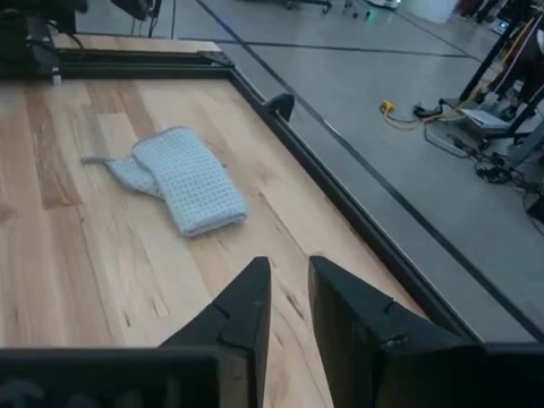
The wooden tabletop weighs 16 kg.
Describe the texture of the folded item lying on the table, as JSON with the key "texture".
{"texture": "waffle-like weave"}

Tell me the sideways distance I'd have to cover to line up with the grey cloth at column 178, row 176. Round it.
left by 10 centimeters

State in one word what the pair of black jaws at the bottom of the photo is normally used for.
Gripping

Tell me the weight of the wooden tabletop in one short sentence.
The wooden tabletop weighs 16 kg.

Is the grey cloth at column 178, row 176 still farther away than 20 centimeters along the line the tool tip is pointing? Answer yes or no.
yes

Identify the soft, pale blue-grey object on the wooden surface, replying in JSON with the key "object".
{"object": "folded cloth"}

